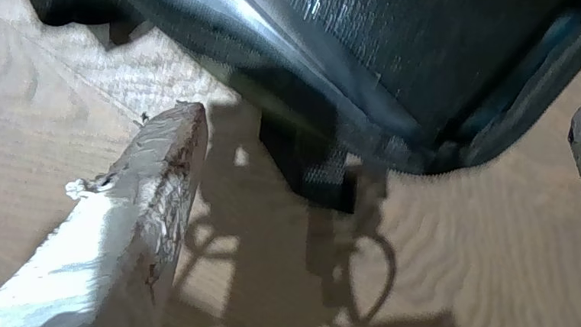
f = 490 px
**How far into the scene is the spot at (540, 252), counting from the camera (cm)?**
Close to 41.3 centimeters.

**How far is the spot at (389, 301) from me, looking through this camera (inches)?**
Its depth is about 15.9 inches.

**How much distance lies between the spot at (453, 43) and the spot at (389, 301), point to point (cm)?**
Around 24.9 centimeters.

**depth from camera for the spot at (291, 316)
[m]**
Approximately 0.395 meters.

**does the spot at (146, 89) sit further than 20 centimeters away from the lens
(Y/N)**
Y

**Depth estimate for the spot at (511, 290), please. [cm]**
Close to 41.5 centimeters.

